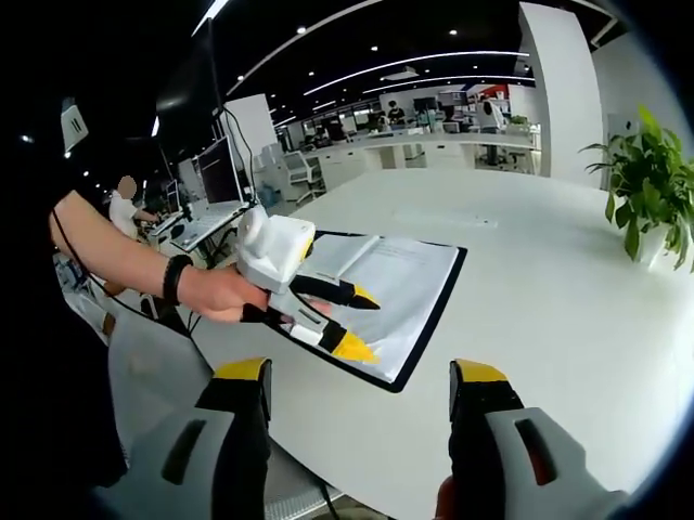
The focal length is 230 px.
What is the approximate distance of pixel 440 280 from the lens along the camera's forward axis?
1.190 feet

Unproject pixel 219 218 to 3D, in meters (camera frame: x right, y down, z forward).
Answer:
(-0.437, -0.150, 0.629)

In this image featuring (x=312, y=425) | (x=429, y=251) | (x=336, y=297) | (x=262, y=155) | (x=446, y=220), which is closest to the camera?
(x=312, y=425)

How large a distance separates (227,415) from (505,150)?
14.875ft

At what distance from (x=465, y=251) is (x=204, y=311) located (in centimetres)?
44.7

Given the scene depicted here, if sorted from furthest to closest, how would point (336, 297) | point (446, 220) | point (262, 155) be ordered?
1. point (262, 155)
2. point (446, 220)
3. point (336, 297)

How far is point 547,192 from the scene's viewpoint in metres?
0.583

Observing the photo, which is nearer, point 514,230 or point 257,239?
point 257,239

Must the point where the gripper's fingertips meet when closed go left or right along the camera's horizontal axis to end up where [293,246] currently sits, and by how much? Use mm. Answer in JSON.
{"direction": "left", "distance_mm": 62}

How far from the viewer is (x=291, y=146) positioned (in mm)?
4983

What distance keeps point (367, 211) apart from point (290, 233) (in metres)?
0.518

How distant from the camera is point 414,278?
1.244 ft

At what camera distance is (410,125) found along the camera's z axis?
4.971 metres

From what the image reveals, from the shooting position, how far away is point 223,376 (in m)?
0.077

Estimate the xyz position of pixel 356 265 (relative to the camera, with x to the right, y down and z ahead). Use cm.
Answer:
(0.0, 0.2, 44.6)

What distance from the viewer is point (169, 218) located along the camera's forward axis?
1196 mm

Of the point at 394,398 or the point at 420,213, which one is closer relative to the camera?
the point at 394,398

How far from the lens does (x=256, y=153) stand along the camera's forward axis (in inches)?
153.69

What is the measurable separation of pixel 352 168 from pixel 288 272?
277.5cm

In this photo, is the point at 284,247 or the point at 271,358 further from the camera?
the point at 271,358

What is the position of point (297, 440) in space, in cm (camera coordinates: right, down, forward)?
(-6.6, 19.9, 19.7)

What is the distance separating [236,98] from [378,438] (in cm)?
560.3

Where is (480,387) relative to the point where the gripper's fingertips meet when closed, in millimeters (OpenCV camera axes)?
(43, -15, -57)

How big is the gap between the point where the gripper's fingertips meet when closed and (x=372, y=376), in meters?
0.149

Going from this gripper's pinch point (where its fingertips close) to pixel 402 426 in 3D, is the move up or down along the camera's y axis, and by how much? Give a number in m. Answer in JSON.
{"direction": "down", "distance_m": 0.109}

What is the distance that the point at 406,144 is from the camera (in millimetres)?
2319

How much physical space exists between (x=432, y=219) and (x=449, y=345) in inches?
14.99
